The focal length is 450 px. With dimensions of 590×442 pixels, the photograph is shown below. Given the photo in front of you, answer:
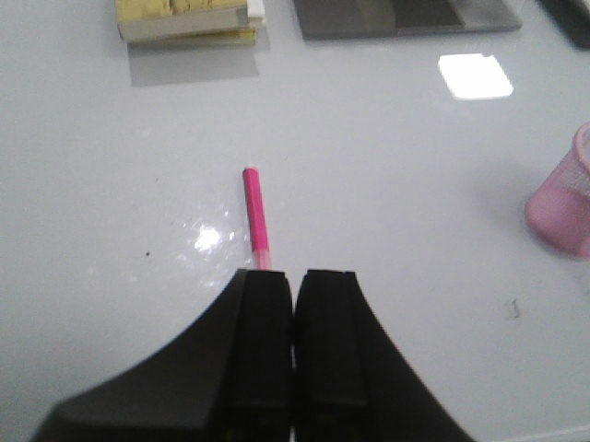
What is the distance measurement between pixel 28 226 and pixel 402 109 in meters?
0.401

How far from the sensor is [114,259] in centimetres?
39.3

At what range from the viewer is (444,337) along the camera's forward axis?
0.367 m

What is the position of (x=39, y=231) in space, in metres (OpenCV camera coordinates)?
(-0.229, 0.028, 0.406)

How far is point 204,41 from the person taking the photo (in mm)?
567

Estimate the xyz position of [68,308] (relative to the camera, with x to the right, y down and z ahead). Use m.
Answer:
(-0.182, 0.087, 0.365)

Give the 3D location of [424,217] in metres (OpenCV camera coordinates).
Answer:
(0.123, 0.016, 0.434)

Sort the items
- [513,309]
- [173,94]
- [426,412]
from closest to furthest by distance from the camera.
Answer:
[426,412]
[513,309]
[173,94]

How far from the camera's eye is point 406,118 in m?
0.513

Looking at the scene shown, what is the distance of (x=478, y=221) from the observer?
1.425 feet

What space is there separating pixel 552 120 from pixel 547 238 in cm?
17.6

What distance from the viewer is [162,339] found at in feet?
1.158

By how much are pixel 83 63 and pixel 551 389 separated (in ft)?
1.902

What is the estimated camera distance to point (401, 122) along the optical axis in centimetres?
50.9

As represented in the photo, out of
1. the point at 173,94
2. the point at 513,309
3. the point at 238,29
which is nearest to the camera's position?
the point at 513,309

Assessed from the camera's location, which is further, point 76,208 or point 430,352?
point 76,208

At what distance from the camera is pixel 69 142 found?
471 millimetres

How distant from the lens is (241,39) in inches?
22.48

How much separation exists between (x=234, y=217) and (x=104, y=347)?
0.151 m

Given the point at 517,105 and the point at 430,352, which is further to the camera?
the point at 517,105

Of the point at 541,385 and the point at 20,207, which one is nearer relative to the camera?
the point at 541,385

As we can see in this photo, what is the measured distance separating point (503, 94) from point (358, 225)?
0.268 m

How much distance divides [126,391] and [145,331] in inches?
12.41
